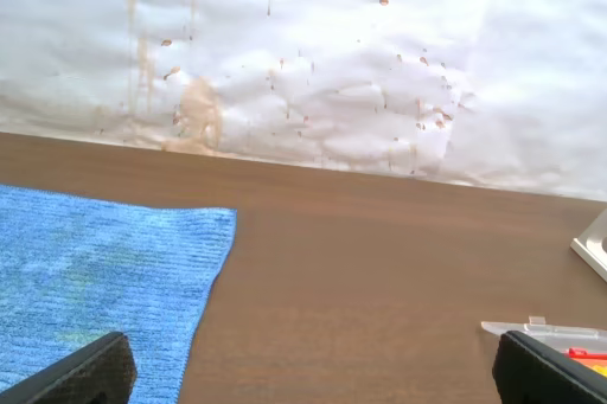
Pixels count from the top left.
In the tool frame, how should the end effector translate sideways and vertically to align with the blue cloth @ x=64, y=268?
Move the gripper 9.1 inches left and 4.8 inches down.
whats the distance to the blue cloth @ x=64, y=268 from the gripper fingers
13.0 inches from the fingertips.
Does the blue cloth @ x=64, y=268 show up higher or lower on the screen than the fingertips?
In the picture, the blue cloth @ x=64, y=268 appears higher than the fingertips.
